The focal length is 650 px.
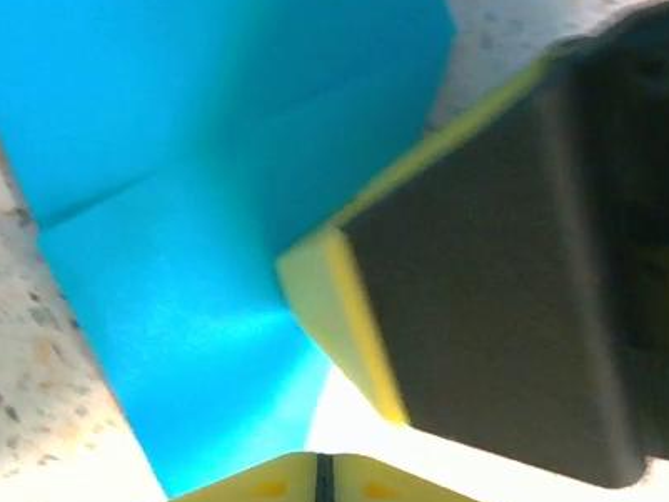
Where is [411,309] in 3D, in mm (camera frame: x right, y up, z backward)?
(11, -9, -96)

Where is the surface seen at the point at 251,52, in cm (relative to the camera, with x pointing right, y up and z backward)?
(-1.7, 3.9, -12.8)

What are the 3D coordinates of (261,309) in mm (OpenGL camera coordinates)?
(-15, -12, -134)

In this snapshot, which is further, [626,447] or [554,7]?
[554,7]

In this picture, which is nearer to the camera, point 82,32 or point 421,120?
point 82,32

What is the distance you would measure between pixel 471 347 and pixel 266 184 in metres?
0.058

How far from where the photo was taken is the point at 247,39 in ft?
0.419

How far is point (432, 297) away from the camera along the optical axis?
93 mm

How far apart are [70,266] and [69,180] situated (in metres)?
0.015

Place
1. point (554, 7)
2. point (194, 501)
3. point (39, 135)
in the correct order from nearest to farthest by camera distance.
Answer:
point (194, 501)
point (39, 135)
point (554, 7)

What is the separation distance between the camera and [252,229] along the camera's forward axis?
0.132 meters

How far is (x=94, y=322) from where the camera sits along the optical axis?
119mm

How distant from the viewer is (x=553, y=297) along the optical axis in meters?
0.085

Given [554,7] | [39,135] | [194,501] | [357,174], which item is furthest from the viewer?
[554,7]

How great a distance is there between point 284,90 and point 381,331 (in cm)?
5.8

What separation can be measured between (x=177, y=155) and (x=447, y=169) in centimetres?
6.0

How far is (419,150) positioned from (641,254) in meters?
0.046

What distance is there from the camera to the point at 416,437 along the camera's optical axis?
15.4 cm

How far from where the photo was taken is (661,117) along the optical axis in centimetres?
7.9

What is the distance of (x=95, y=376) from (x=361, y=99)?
0.078 metres

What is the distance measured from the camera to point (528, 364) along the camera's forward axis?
0.090 m

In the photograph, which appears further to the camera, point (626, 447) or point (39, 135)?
point (39, 135)

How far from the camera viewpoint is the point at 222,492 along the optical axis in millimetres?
76
